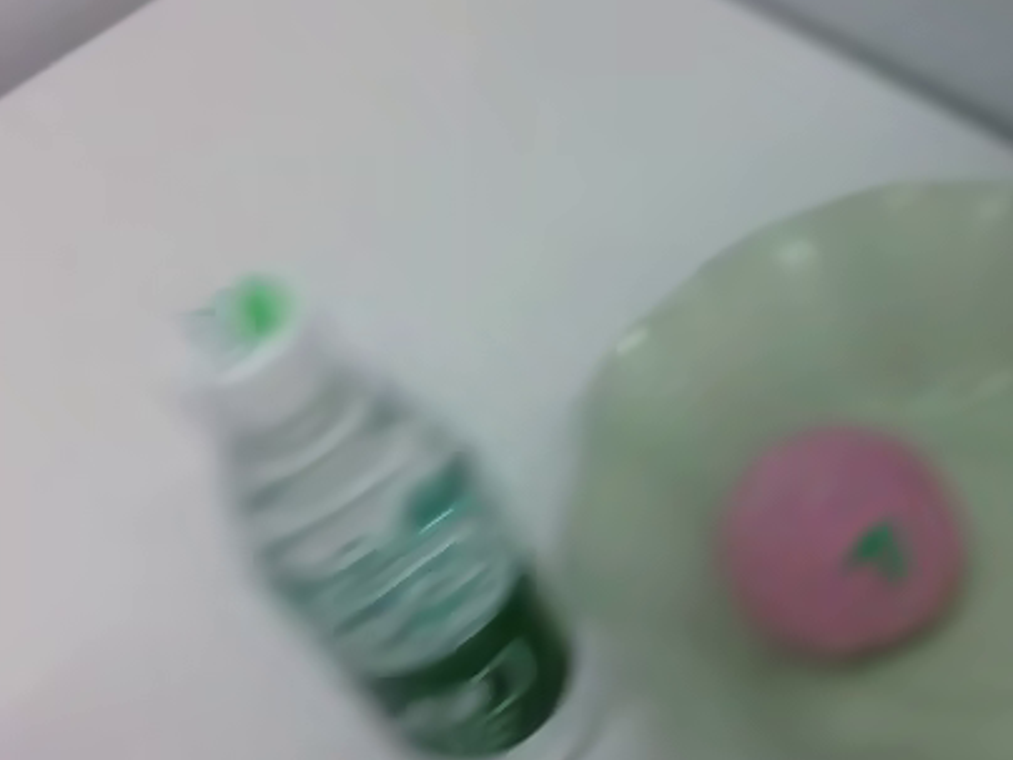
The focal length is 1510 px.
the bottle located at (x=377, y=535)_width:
5.4 centimeters
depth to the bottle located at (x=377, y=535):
34.3 centimeters
